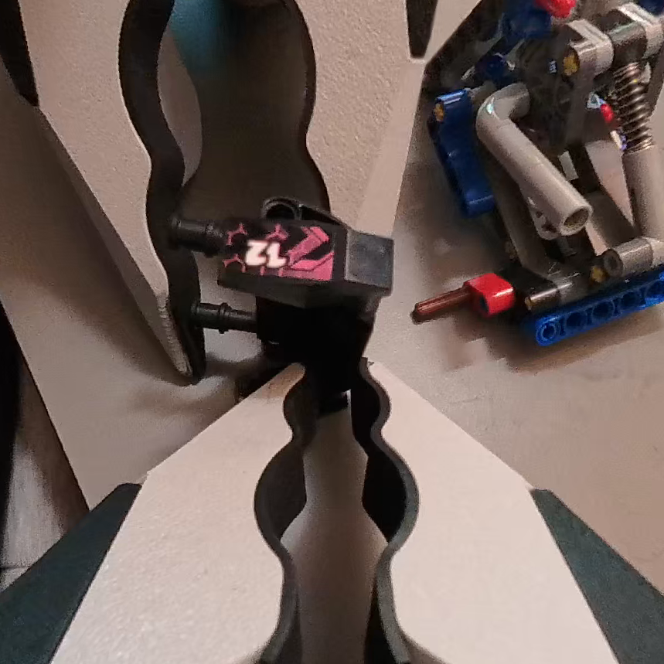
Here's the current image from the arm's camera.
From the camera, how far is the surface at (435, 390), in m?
About 0.166 metres

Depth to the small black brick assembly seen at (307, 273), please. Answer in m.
About 0.101 metres

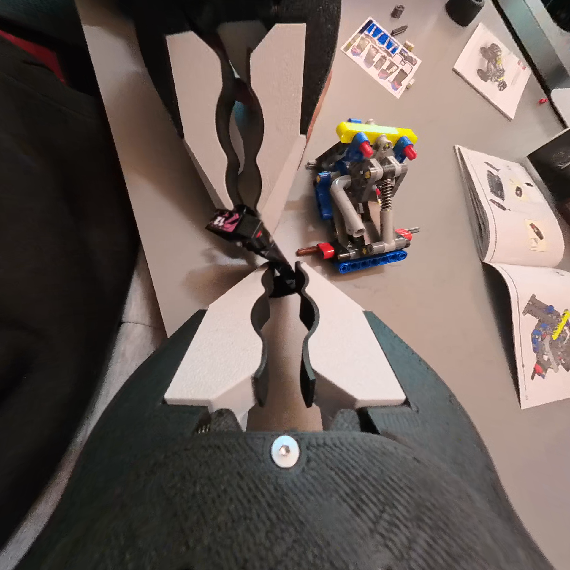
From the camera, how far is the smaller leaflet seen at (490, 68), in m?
About 0.325 metres

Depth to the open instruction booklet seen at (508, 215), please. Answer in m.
About 0.237 metres

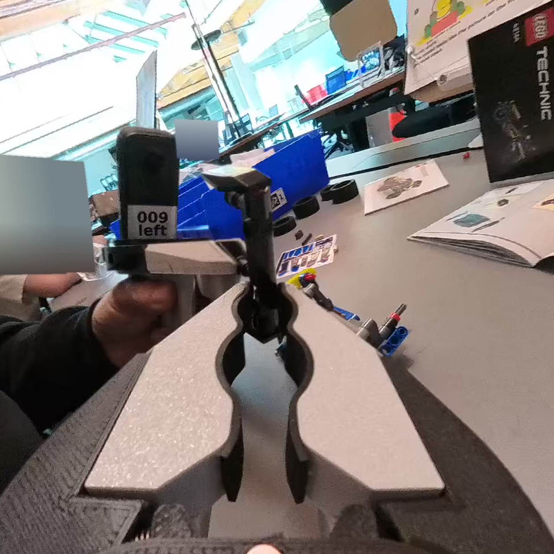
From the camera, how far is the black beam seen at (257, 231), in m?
About 0.127 metres

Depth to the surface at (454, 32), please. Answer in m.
About 0.502 metres

